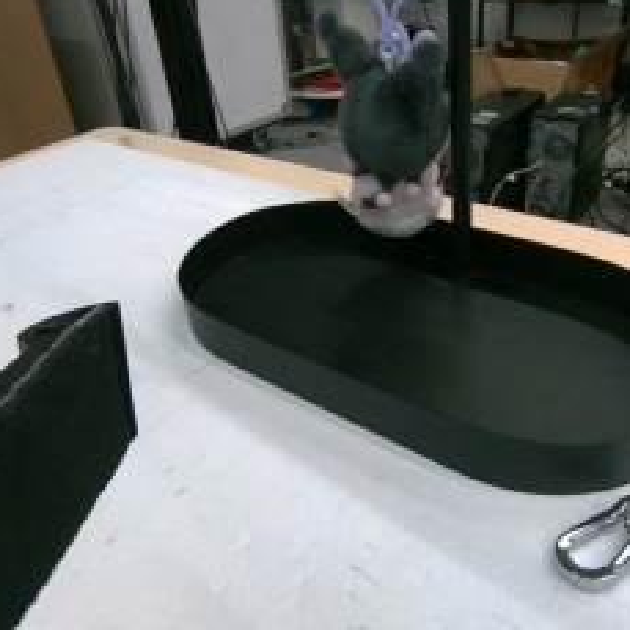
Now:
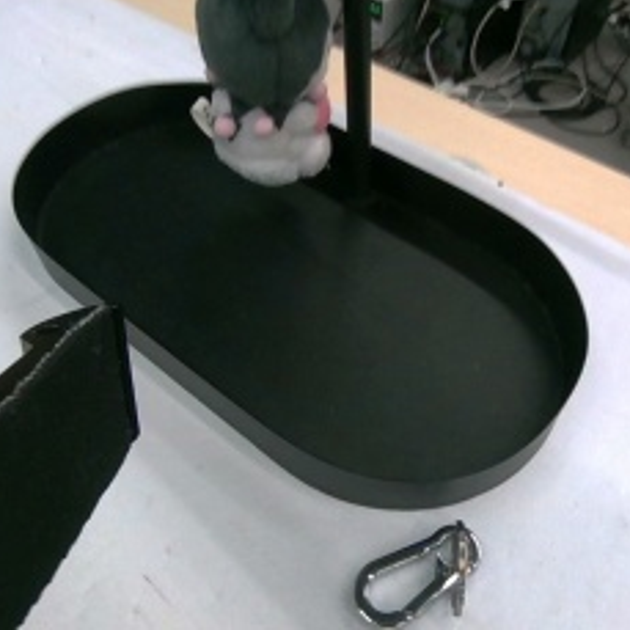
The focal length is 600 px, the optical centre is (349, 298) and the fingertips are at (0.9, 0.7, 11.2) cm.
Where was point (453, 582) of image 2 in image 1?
out of view
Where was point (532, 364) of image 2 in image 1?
out of view
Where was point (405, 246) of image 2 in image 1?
[512, 303]
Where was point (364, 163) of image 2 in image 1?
[467, 241]
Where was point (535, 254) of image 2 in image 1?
out of view
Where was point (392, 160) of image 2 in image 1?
[492, 236]
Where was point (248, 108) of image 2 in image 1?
[395, 182]
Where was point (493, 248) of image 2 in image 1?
[591, 297]
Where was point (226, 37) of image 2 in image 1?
[386, 132]
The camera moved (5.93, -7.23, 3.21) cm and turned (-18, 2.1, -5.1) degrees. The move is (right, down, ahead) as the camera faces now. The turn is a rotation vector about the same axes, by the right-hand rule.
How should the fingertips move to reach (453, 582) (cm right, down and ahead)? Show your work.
Match in image 1: out of view, so can't triangulate
Estimated depth: about 20.7 cm
Right of the camera = (x - centre x) * depth / focal length = (453 - 349) * 20.7 / 600 = 3.6 cm
Down from the camera = (y - centre y) * depth / focal length = (582 - 298) * 20.7 / 600 = 9.8 cm
Offset = (right, down, depth) - fingertips = (3.6, 9.8, 20.7) - (0.9, 0.7, 11.2) = (2.7, 9.1, 9.5) cm
Between the fingers? no
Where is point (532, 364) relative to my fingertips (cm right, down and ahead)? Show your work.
Match in image 1: out of view, so can't triangulate
Estimated depth: about 26.6 cm
Right of the camera = (x - centre x) * depth / focal length = (532 - 349) * 26.6 / 600 = 8.1 cm
Down from the camera = (y - centre y) * depth / focal length = (364 - 298) * 26.6 / 600 = 2.9 cm
Offset = (right, down, depth) - fingertips = (8.1, 2.9, 26.6) - (0.9, 0.7, 11.2) = (7.2, 2.2, 15.4) cm
Between the fingers? no
